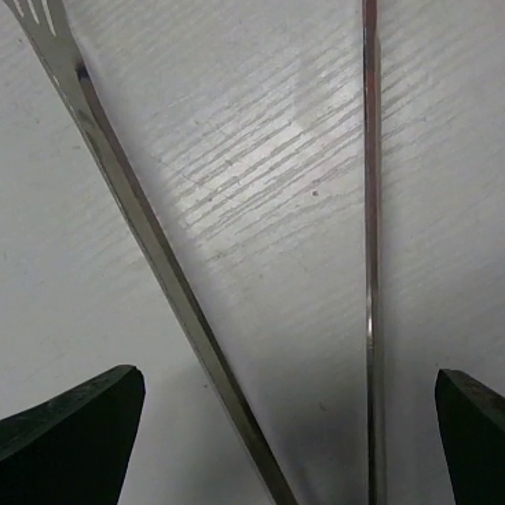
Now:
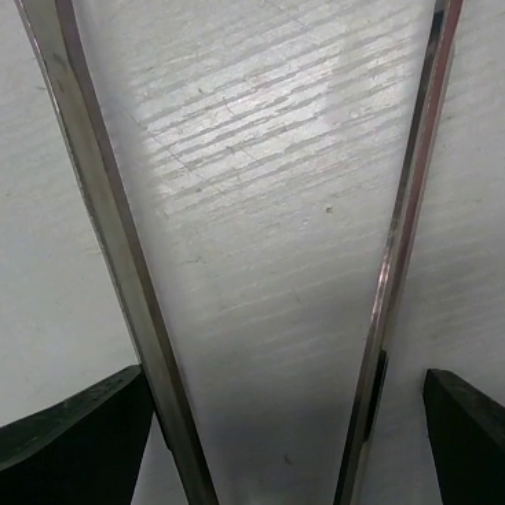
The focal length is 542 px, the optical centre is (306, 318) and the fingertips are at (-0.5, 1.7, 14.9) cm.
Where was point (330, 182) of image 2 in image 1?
[312, 171]
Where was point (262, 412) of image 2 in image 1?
[294, 372]
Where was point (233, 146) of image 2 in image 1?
[230, 159]
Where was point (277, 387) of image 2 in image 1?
[302, 347]
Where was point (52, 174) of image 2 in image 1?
[95, 210]
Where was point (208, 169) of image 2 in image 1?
[214, 182]
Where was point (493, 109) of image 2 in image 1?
[429, 85]
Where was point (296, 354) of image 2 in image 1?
[311, 316]
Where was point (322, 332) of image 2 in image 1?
[329, 293]
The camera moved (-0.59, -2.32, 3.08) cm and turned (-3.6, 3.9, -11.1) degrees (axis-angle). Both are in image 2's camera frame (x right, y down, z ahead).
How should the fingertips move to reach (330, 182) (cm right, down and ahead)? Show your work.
In image 1: (312, 171)
Lens distortion: small
Without the rotation = (312, 171) rotated by (3.6, -3.9, 11.1) degrees = (307, 134)
Parallax in y = 134 − 182 = -48 px
Pixels from centre = 134 − 318 = -184 px
Depth = (focal length × move down − pixels from centre × move ahead) ÷ parallax = (542 × (-2.32) − (-184) × 3.08) ÷ (-48) = (-1257.44 − (-566.72)) ÷ (-48) = -690.72 ÷ (-48) = 14.4 cm
Right of the camera = (x − centre x) × depth ÷ focal length = (330 − 306) × 14.4 ÷ 542 = 0.6 cm
Down from the camera = (y − centre y) × depth ÷ focal length = (182 − 318) × 14.4 ÷ 542 = -3.6 cm
Offset = (right, down, depth) − fingertips = (0.6, -3.6, 14.4) − (-0.5, 1.7, 14.9) = (1.1, -5.3, -0.5) cm
Is that point where the fingertips would close? no
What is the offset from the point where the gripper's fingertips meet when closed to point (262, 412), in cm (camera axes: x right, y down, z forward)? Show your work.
In image 1: (294, 372)
Lens distortion: small
Without the rotation = (294, 372) rotated by (3.6, -3.9, 11.1) degrees = (250, 331)
Parallax in y = 331 − 412 = -81 px
Pixels from centre = 331 − 318 = 13 px
Depth = (focal length × move down − pixels from centre × move ahead) ÷ parallax = (542 × (-2.32) − 13 × 3.08) ÷ (-81) = (-1257.44 − 40.04) ÷ (-81) = -1297.48 ÷ (-81) = 16.0 cm
Right of the camera = (x − centre x) × depth ÷ focal length = (262 − 306) × 16.0 ÷ 542 = -1.3 cm
Down from the camera = (y − centre y) × depth ÷ focal length = (412 − 318) × 16.0 ÷ 542 = 2.8 cm
Offset = (right, down, depth) − fingertips = (-1.3, 2.8, 16.0) − (-0.5, 1.7, 14.9) = (-0.8, 1.1, 1.1) cm
Is that point where the fingertips would close? maybe
